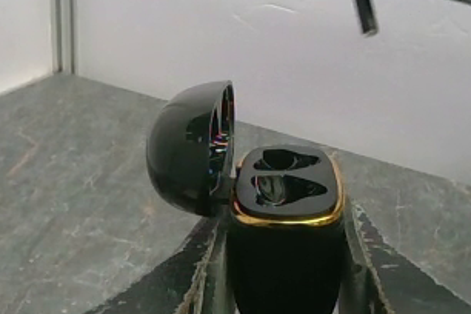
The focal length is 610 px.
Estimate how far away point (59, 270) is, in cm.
54.1
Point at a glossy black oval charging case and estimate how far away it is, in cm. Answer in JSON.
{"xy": [283, 243], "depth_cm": 12.7}
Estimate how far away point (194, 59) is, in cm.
92.3
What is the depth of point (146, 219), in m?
0.629
